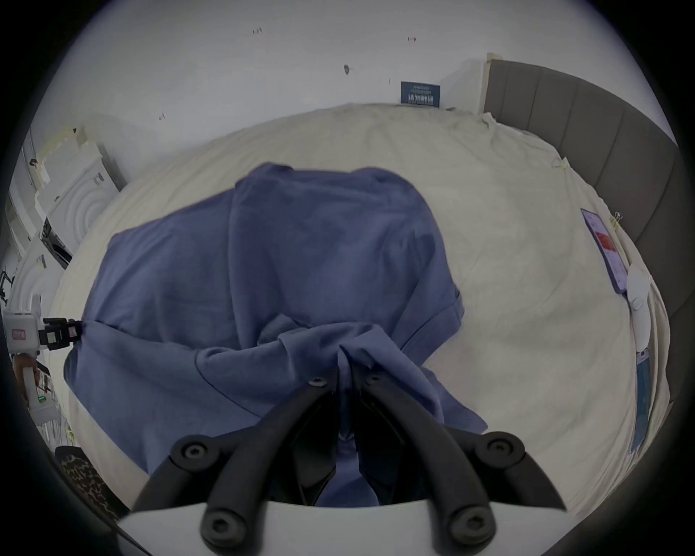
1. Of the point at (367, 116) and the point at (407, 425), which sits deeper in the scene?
point at (367, 116)
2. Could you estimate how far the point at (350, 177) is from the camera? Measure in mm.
212
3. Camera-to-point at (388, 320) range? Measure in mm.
137
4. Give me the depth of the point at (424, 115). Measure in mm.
480
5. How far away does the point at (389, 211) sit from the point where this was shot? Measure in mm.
186
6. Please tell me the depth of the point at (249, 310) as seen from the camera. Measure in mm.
145
